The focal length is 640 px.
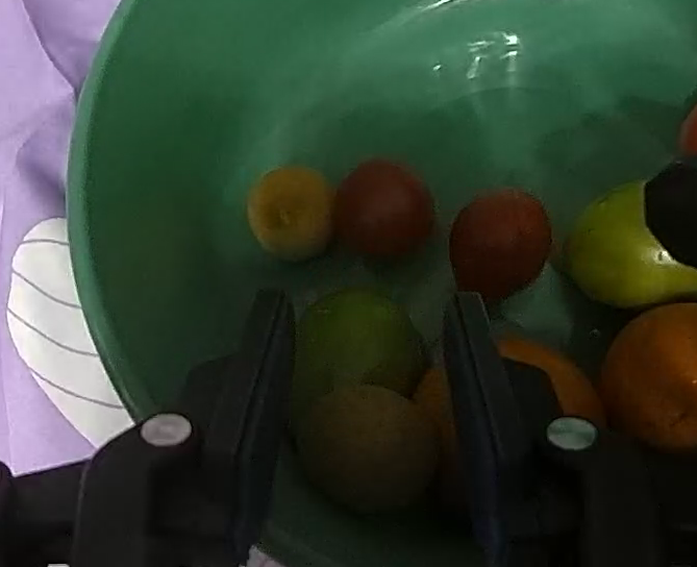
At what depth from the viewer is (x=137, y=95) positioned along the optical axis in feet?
0.452

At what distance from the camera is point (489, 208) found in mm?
152

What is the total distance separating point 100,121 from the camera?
0.127 m

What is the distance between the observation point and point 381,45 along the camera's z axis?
0.622ft

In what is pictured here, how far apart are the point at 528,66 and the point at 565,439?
0.142 metres

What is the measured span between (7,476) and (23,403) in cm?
11.4

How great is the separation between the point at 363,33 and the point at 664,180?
130 millimetres

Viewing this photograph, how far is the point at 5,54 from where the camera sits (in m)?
0.221

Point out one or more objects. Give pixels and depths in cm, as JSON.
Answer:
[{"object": "green bowl", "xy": [208, 52], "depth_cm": 15.7}]

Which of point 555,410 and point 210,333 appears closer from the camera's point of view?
point 555,410

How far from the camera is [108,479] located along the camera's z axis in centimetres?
7.3

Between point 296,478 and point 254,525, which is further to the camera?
point 296,478

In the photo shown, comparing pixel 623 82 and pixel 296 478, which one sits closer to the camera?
pixel 296 478

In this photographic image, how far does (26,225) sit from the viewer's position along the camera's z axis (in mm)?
169

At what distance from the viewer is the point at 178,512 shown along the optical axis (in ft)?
0.248

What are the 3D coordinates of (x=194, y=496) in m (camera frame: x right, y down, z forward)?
(-0.019, 0.028, 0.077)

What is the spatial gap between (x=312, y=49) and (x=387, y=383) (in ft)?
0.336

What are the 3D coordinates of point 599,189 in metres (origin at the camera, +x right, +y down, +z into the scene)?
(0.073, -0.025, 0.174)
